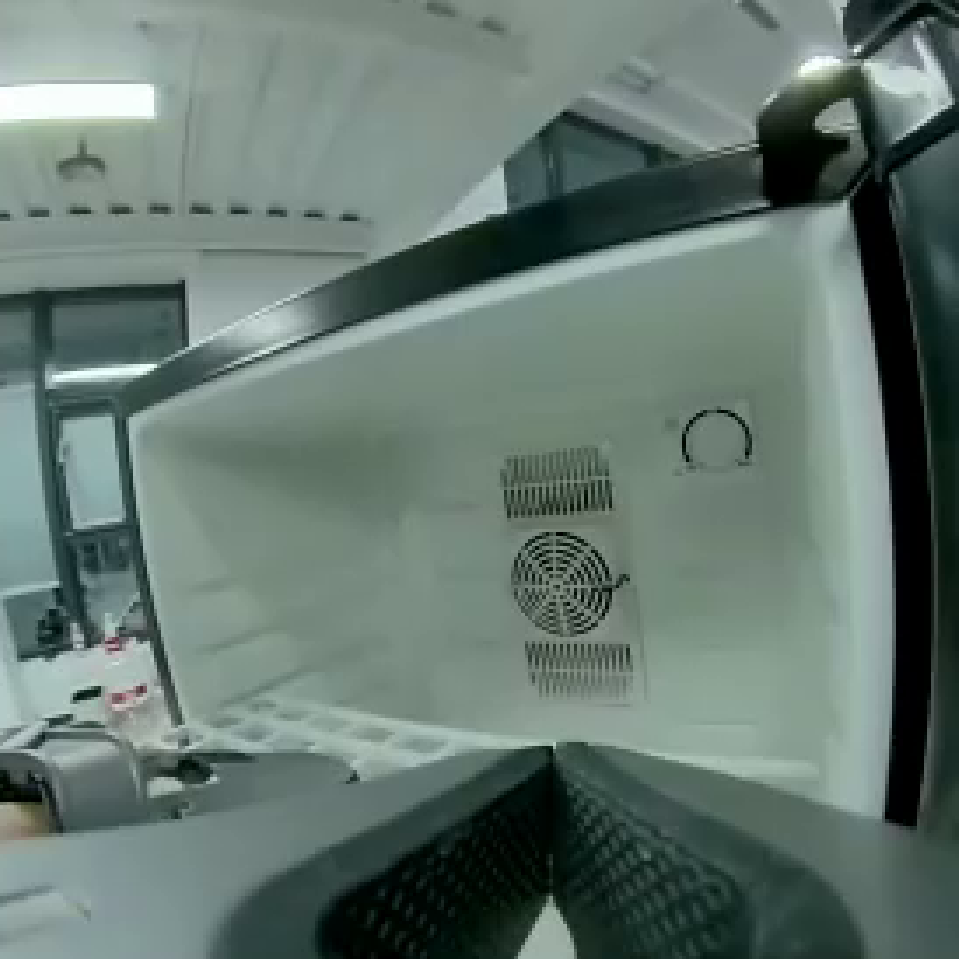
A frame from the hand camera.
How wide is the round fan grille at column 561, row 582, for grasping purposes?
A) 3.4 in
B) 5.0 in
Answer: A) 3.4 in
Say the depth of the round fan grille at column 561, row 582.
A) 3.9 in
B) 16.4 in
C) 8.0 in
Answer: B) 16.4 in
